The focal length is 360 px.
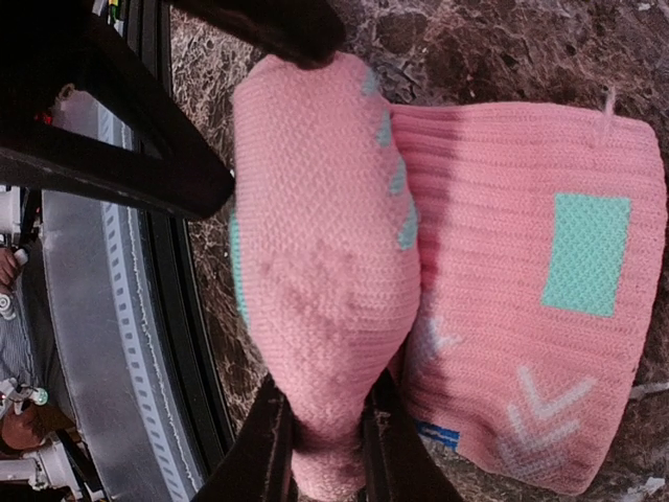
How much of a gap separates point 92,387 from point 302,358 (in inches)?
15.84

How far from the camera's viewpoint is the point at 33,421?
0.628 metres

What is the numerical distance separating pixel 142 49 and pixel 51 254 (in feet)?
1.289

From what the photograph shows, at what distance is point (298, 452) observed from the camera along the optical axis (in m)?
0.067

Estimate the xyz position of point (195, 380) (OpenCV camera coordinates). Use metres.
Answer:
(-0.070, 0.070, 0.179)

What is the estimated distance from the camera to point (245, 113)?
2.61 inches

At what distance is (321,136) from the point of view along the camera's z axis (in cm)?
6.0

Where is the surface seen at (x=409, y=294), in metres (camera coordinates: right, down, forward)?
(0.016, 0.008, 0.066)

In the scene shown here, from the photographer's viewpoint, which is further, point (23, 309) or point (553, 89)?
point (23, 309)

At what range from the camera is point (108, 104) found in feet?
0.244

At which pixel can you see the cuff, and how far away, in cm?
[543, 313], 5.8 cm

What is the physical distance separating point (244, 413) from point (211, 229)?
8.8cm

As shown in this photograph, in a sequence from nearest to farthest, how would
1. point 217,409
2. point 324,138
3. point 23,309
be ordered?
point 324,138 → point 217,409 → point 23,309

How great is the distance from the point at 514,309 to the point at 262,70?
6.7 centimetres

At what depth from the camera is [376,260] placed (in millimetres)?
63

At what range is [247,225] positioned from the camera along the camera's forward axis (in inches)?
2.78

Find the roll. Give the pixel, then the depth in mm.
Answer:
(319,252), 65 mm

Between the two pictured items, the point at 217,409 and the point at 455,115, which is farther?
the point at 217,409

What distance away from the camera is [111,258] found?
0.241m
